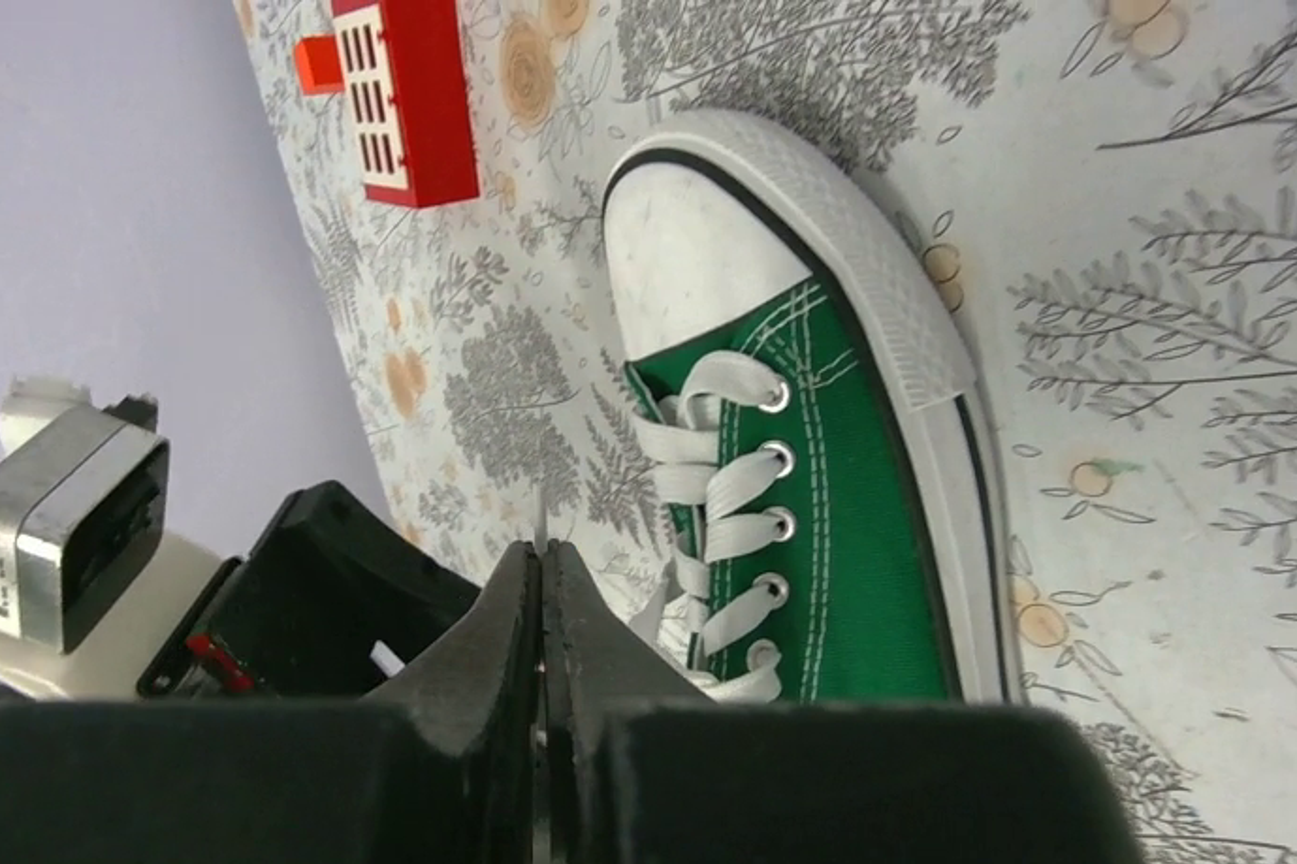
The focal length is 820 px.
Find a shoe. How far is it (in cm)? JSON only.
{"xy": [802, 381], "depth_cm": 19.3}
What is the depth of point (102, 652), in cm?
20.7
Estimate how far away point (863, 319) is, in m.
0.183
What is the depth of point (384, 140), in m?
0.361
